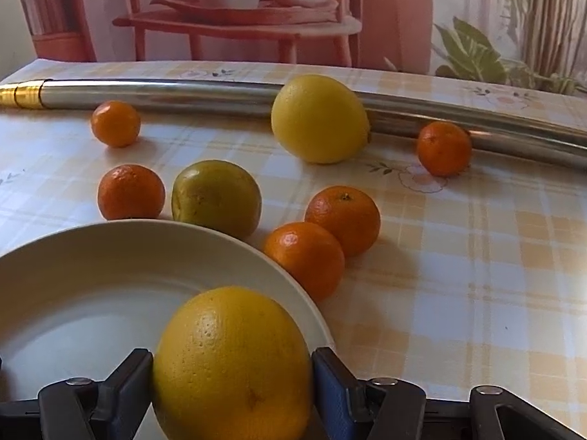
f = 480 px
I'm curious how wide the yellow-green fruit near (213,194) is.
Something like 0.045 m.
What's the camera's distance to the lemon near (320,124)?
The lemon near (320,124) sits about 0.275 m away.
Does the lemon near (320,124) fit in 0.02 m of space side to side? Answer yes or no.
no
